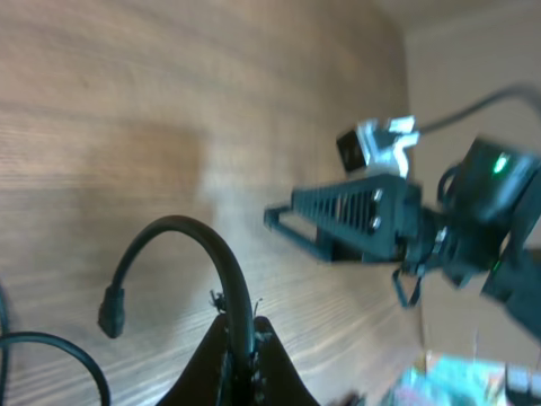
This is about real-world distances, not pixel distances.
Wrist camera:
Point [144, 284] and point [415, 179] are 770 mm apart.
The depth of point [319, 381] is 526 mm.
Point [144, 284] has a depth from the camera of 308 mm.
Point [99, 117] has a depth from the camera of 283 mm.
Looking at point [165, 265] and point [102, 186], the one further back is point [165, 265].
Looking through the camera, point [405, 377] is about 802 mm away.
